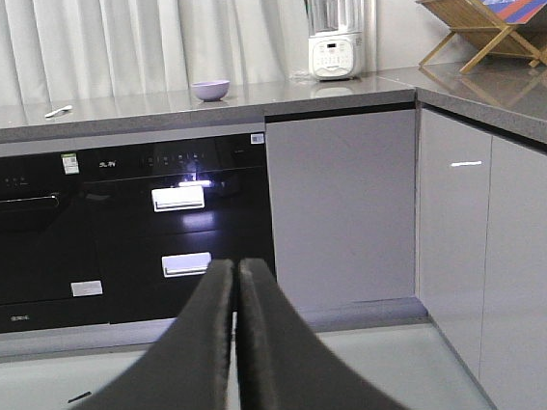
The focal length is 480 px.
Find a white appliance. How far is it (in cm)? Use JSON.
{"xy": [344, 49], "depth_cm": 170.7}
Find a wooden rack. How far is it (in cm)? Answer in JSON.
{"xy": [468, 18], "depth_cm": 156.0}
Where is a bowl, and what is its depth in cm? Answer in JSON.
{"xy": [209, 91], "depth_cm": 158.6}
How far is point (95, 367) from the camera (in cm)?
161.4
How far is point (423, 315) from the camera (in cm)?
164.3
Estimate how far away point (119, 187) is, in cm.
147.5
